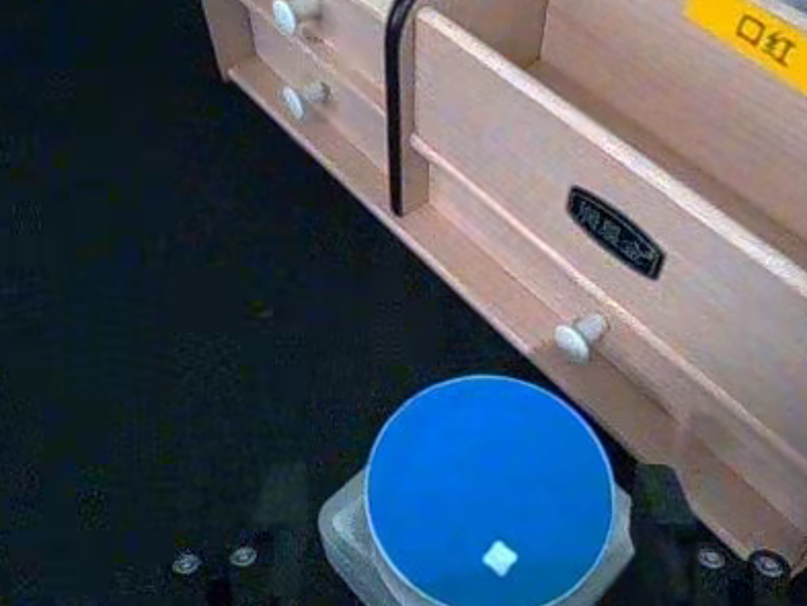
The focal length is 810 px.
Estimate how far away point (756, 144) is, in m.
0.224
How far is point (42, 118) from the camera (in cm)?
32.1
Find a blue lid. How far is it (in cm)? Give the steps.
Location: (489, 489)
Endpoints: (366, 496), (612, 496)
Size in pixels = 612 - 366 = 246 px
Physical size ≈ 5.2 cm
Distance = focal length * physical size / size in pixels = 810 * 5.2 / 246 = 17.1 cm
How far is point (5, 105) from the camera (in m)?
0.325
